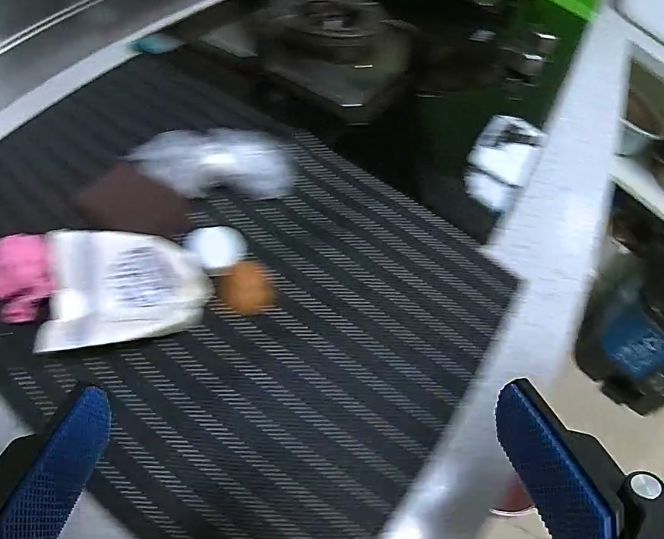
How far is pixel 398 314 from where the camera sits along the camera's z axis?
30.7 centimetres

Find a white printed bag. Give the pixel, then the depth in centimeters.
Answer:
(123, 289), 26.1 centimeters

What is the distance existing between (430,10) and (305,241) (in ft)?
1.496

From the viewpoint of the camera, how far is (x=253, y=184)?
32.1cm

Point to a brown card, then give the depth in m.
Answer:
(131, 203), 0.285 m

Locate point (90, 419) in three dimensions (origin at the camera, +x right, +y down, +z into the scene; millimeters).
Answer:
(-56, 35, 95)

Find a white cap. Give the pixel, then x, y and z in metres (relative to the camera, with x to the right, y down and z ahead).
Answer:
(214, 247), at (-0.076, -0.014, 0.295)

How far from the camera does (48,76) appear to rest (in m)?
0.388

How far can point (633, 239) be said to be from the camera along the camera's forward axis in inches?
46.96

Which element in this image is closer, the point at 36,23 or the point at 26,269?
the point at 26,269

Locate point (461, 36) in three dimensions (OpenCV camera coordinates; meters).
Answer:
(0.175, -0.305, 0.545)

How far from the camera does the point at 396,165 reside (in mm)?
380

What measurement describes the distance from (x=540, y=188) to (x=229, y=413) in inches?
13.22

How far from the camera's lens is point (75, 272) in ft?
0.816

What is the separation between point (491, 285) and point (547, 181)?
0.504 ft

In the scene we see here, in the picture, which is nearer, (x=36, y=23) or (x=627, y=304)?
(x=36, y=23)

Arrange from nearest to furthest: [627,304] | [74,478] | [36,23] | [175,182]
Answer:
1. [74,478]
2. [175,182]
3. [36,23]
4. [627,304]

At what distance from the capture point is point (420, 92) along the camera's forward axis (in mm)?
446

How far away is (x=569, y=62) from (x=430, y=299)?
0.510 meters

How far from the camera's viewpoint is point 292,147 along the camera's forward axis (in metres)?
0.376

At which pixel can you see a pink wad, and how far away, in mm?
(18, 275), 236 mm

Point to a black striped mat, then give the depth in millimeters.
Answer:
(298, 350), 281 millimeters
